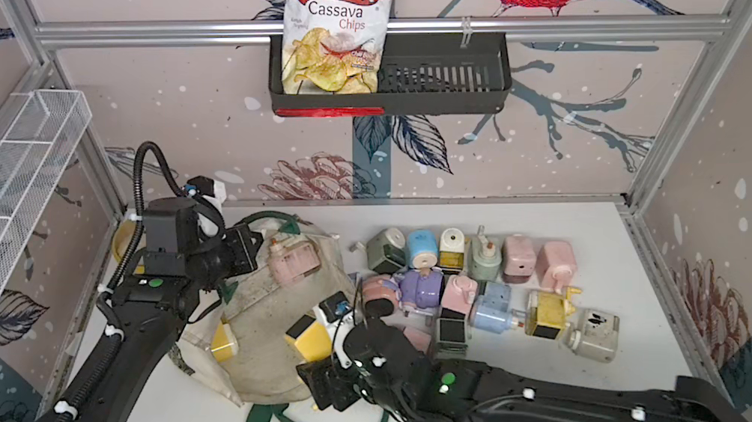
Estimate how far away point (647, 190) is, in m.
1.233
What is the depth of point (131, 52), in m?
1.004
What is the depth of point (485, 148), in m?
1.183
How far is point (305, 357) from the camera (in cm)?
77.0
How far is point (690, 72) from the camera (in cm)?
102.7
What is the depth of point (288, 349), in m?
0.795
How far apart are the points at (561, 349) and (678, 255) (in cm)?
36.7
